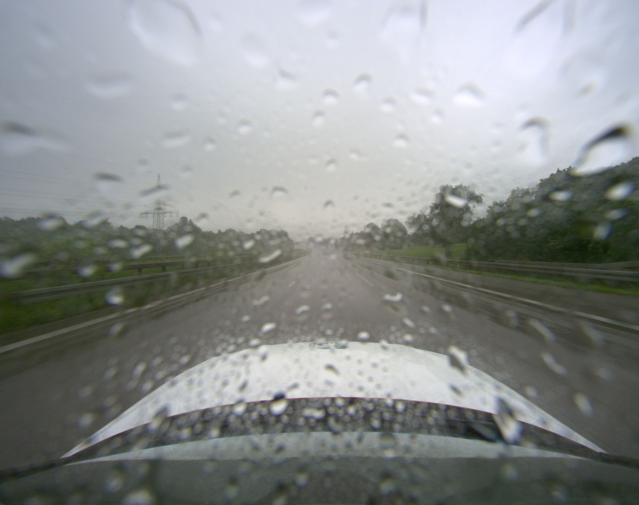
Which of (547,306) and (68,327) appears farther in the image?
(547,306)

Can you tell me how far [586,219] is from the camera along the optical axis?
1252 cm

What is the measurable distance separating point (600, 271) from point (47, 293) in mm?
16765

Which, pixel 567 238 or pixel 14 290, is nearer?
pixel 14 290

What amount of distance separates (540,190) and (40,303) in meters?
73.0

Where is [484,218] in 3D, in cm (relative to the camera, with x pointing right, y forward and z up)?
(1333, 1927, 272)

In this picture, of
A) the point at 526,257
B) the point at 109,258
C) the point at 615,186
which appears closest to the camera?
the point at 109,258

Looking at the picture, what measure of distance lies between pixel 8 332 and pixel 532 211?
22.1 metres

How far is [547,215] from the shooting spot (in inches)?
546

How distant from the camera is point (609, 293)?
25.6 ft

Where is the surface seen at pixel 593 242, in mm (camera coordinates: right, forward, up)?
(12598, 10847, 458)

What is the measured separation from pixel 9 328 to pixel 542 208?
2161 cm

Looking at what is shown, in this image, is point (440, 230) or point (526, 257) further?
point (440, 230)

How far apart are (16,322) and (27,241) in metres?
32.2

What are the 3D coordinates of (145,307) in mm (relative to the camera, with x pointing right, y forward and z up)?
(-4993, 7125, -1558)

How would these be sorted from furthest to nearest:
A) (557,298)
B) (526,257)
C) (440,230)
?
1. (440,230)
2. (526,257)
3. (557,298)

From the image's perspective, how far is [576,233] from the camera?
12.0 m

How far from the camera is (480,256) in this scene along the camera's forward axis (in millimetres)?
19010

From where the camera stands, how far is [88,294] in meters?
6.68

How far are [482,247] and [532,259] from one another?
4.91 m

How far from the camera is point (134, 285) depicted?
27.6 ft

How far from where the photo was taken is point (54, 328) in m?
5.50

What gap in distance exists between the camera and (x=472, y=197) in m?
53.1
